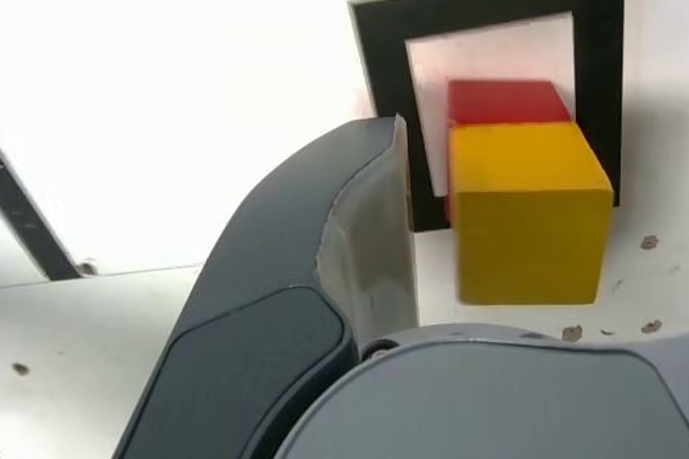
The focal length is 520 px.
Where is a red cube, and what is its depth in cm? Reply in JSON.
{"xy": [505, 101], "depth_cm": 18.2}
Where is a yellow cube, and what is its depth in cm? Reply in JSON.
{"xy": [527, 209], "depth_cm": 13.5}
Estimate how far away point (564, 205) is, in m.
0.133
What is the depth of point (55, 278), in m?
0.265
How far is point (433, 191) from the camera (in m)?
0.227
